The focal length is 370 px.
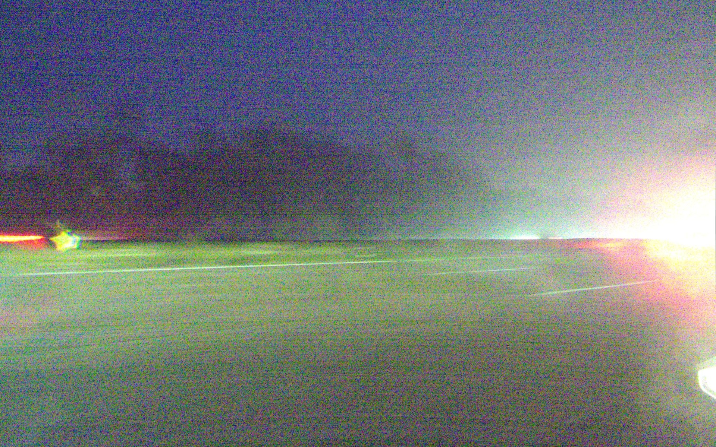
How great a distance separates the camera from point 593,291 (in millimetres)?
8879

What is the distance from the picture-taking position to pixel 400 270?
11771 mm

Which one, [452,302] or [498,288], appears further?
[498,288]

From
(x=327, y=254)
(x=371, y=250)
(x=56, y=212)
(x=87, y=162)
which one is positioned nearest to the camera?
(x=87, y=162)

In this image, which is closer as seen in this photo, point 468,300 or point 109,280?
point 468,300

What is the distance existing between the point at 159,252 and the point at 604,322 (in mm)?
12357

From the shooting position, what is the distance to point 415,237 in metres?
21.6

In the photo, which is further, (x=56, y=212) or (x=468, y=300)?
(x=56, y=212)

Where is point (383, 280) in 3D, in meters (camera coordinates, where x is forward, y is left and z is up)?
(9.68, -0.61, -1.37)

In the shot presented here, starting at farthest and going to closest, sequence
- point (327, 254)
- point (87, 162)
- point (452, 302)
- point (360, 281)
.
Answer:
point (327, 254) > point (360, 281) > point (452, 302) > point (87, 162)

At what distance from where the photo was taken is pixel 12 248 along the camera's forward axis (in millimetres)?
10373

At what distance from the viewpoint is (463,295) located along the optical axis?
7.88 meters

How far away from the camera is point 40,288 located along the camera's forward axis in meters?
7.64

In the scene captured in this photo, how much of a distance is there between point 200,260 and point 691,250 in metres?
31.9

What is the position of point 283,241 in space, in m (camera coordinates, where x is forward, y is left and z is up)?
(14.44, 3.04, -0.60)

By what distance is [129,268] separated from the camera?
11019mm

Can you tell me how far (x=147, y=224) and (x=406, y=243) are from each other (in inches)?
1177

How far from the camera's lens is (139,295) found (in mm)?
7197

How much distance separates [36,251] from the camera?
417 inches

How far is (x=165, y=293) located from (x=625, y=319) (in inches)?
335

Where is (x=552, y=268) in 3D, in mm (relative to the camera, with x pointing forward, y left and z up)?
(13613, -7103, -1511)

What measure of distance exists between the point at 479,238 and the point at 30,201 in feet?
209

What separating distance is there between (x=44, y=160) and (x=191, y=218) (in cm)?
4079
